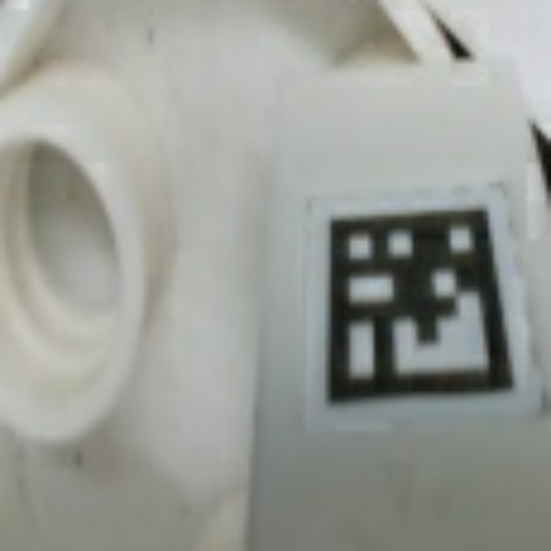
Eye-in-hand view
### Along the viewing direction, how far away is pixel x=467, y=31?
roughly 11.5 cm

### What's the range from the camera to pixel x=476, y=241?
roughly 8.5 cm

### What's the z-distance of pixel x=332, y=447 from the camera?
roughly 7.5 cm

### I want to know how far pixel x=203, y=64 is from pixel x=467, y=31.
roughly 5.0 cm

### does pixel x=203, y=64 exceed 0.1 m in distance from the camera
yes

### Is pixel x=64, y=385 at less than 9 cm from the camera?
no

